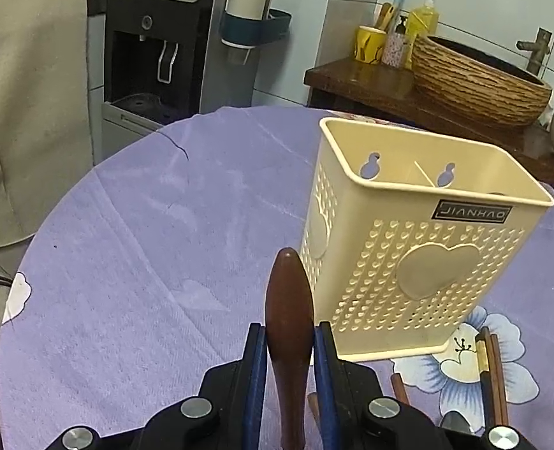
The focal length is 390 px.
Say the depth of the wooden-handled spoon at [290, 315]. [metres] 0.115 meters.
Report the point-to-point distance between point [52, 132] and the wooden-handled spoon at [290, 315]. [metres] 0.991 meters.
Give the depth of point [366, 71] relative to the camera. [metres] 0.976 meters.
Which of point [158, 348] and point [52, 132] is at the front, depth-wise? Point [158, 348].
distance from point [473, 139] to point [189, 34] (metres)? 0.652 meters.
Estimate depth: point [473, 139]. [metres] 0.764 meters.
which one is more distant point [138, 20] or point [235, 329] Point [138, 20].
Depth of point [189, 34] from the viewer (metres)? 0.747 meters.
